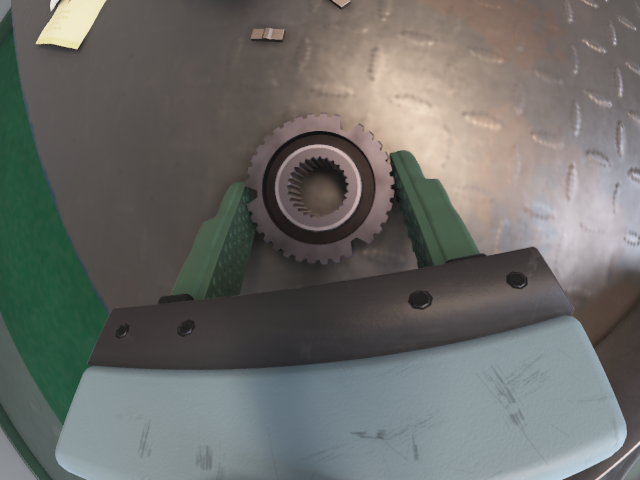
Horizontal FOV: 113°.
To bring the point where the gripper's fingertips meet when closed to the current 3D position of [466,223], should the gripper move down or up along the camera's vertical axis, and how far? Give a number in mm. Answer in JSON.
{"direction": "down", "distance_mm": 18}

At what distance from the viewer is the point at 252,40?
157 millimetres

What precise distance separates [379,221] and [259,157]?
0.193 ft

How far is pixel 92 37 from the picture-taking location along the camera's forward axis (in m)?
0.173

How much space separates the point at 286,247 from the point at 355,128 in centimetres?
5.9

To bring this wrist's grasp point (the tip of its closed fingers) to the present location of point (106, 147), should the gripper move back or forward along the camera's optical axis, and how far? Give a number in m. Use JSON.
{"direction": "forward", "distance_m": 0.026}

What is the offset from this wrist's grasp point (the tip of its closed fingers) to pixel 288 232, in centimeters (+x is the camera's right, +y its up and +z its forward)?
(-1.5, -2.3, -0.7)

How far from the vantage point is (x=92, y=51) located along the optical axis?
17.4cm

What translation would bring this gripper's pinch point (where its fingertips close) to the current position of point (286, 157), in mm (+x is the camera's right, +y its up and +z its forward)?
(-15, 9, -14)

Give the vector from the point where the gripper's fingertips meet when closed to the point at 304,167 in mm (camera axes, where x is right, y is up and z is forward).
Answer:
(-8, 7, -2)

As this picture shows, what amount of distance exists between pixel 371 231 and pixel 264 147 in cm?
5.9

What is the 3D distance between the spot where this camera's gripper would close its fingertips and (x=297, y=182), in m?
0.012

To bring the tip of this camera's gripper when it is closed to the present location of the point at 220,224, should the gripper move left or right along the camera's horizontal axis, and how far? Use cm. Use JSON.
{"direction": "left", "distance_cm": 3.9}

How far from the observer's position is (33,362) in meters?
1.046

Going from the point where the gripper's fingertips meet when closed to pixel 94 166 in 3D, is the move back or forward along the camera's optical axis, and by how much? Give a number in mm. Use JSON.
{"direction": "forward", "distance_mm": 29}

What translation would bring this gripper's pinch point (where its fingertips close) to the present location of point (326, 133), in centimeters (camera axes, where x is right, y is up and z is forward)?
(0.2, 2.0, -1.5)

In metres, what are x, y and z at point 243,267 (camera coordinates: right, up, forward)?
(-0.030, -0.011, 0.126)

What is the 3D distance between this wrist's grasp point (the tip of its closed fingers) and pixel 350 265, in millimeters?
43

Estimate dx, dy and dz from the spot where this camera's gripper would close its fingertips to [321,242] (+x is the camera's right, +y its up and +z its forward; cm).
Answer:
(0.0, -2.7, -0.8)

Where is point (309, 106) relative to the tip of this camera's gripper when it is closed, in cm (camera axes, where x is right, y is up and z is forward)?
(-0.6, 4.3, 0.7)
